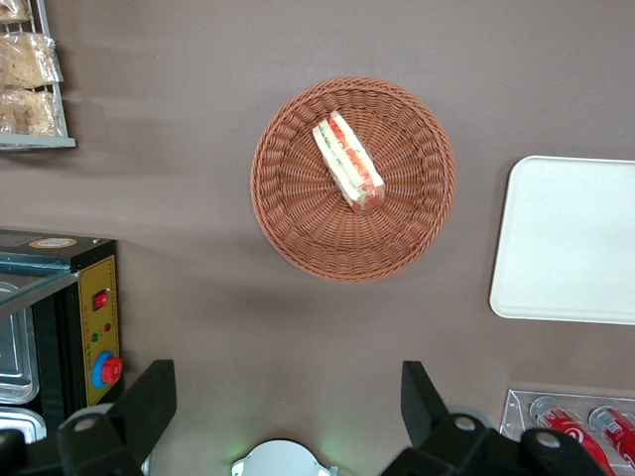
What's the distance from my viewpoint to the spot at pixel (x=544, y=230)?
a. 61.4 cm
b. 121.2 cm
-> a
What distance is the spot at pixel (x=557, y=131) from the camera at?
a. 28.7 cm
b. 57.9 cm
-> b
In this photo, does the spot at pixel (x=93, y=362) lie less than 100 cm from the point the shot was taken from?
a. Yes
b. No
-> a
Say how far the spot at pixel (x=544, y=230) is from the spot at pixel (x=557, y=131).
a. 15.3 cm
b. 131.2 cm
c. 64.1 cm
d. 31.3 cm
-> a
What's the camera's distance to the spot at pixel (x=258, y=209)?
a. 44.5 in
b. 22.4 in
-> b
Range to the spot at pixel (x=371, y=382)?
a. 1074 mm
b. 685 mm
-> b
